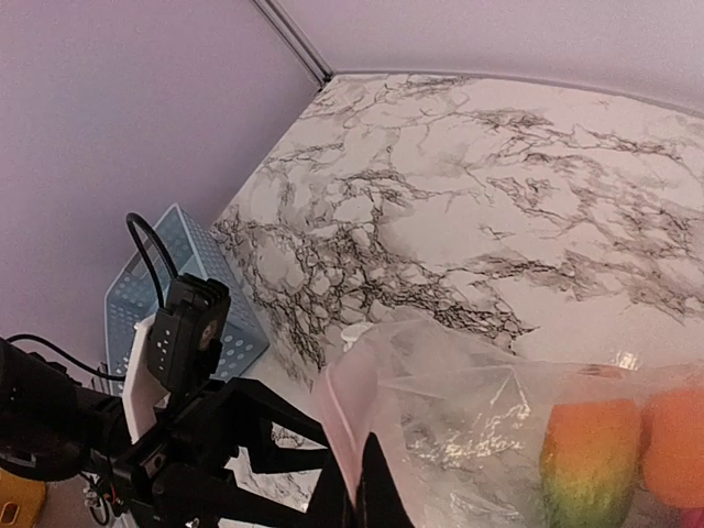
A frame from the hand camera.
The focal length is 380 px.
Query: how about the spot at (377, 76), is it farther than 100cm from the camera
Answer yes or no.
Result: No
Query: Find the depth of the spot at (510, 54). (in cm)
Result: 39.6cm
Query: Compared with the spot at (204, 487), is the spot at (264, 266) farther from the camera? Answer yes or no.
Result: Yes
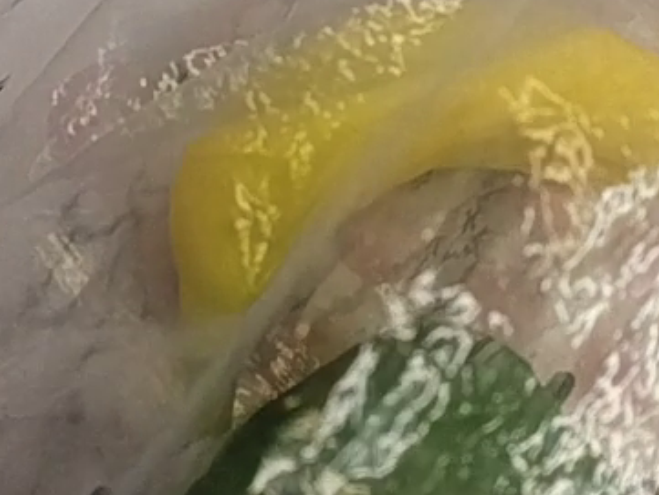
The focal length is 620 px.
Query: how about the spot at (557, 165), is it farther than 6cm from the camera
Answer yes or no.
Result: Yes
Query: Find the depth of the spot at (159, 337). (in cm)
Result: 14.1cm
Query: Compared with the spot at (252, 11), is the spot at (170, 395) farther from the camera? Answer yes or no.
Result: No
